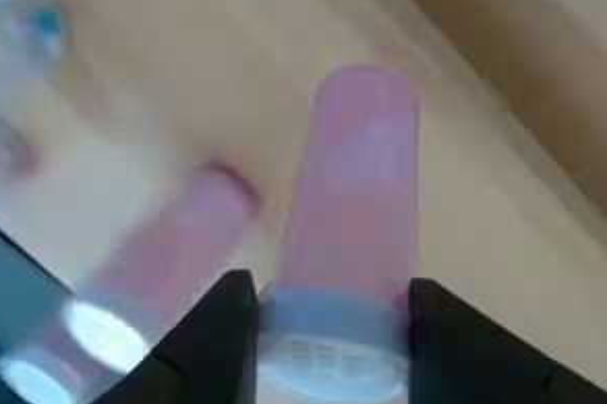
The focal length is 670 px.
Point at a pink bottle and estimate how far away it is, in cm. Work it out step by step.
Pixel: (342, 231)
Edge pixels: (284, 230), (414, 241)
Size in the image = sqrt((414 - 284)^2 + (241 - 230)^2) = 130 px
Actual size ≈ 2.1 cm
Distance from the camera = focal length * actual size / size in the image = 670 * 2.1 / 130 = 10.8 cm
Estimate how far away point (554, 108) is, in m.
0.20
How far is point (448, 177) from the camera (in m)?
0.17
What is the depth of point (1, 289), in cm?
237.9
